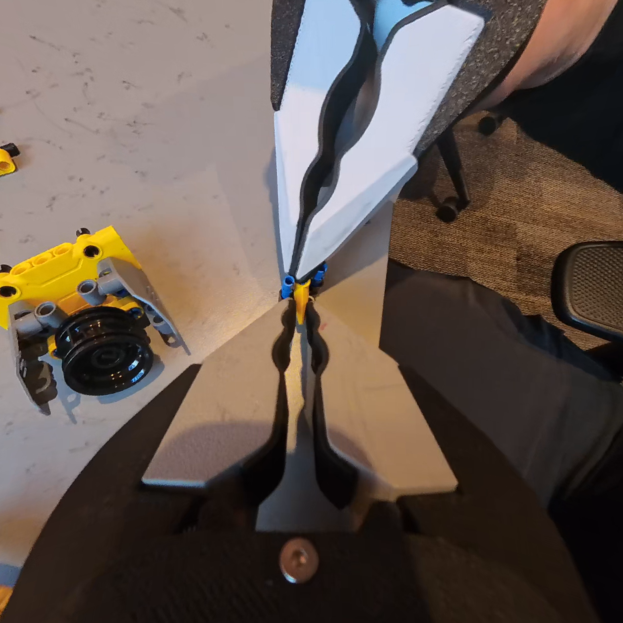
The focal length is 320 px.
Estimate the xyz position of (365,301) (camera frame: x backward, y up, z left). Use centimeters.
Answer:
(-17.0, 0.5, -2.8)

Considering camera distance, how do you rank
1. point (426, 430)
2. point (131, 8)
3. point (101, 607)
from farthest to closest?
point (131, 8) > point (426, 430) > point (101, 607)

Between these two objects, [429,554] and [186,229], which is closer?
[429,554]

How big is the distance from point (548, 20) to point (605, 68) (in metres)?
0.093

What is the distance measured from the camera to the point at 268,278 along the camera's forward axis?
16.7 centimetres

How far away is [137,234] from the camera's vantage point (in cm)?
16.4

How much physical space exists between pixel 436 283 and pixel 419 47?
225 millimetres

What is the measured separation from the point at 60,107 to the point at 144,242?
0.093m

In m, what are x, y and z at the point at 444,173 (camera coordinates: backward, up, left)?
(-1.075, 0.434, -0.419)

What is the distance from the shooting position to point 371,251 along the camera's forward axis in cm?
18.0

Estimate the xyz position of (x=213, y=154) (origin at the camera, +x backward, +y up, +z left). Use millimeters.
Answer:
(-185, 86, 55)

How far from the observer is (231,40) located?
0.697 feet

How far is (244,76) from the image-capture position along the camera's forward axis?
0.673 ft

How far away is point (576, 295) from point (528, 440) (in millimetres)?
115

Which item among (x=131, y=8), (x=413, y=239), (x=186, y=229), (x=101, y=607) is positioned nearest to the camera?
(x=101, y=607)

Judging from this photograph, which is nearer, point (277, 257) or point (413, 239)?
point (277, 257)

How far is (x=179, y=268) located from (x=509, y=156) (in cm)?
132.7

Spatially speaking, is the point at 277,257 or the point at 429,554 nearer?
the point at 429,554

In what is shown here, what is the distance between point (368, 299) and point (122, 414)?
0.422 feet

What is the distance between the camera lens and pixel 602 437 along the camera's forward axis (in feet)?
0.839

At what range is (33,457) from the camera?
4.98 inches

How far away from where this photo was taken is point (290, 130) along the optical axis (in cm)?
13.3

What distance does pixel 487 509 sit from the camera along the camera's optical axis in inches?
2.30
